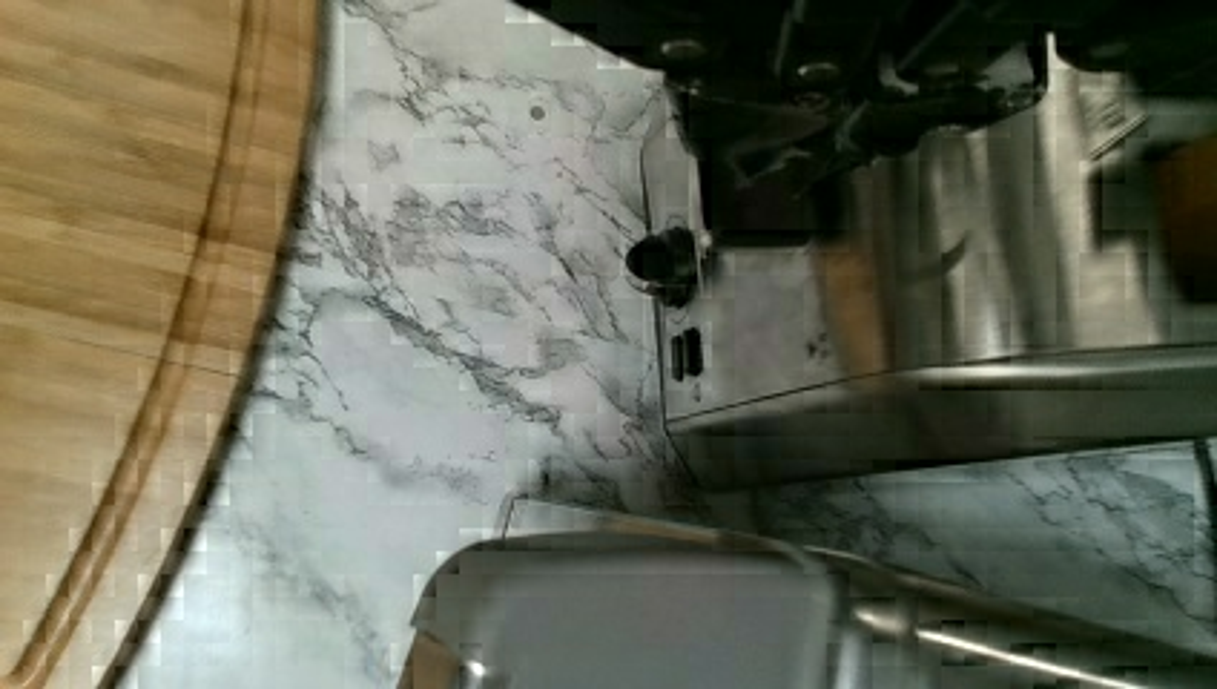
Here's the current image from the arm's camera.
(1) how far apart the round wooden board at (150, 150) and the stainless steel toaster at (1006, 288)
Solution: 27.6 cm
